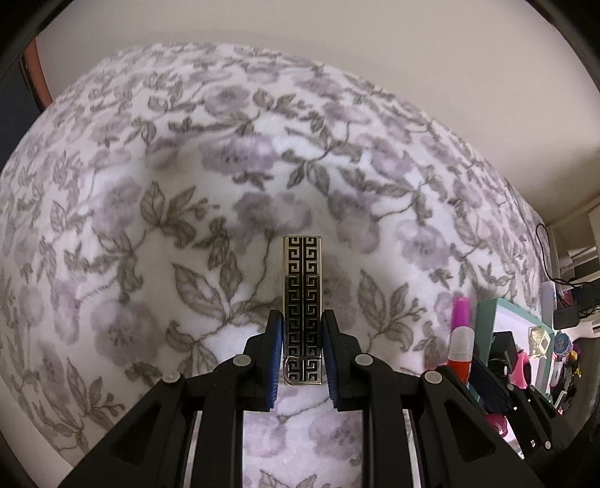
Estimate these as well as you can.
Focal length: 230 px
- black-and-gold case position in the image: column 302, row 285
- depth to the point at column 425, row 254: 21.5 centimetres
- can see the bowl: no
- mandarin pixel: not visible
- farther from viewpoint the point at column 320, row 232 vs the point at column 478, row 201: the point at column 478, row 201
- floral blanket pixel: column 150, row 195
